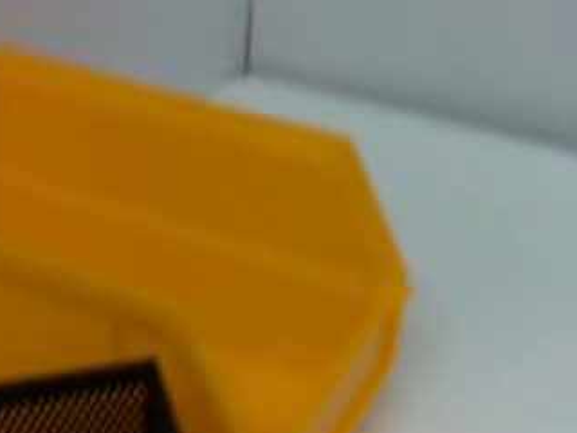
- depth at the trash can at <105, 231>: 52 cm.
- distance camera to pixel <556, 132>: 76 cm.
- closer one (pixel <271, 325>, pixel <184, 359>): Pixel <184, 359>.
- pixel <83, 150> depth: 50 cm.
- lens-to-pixel <83, 287> distance: 36 cm.
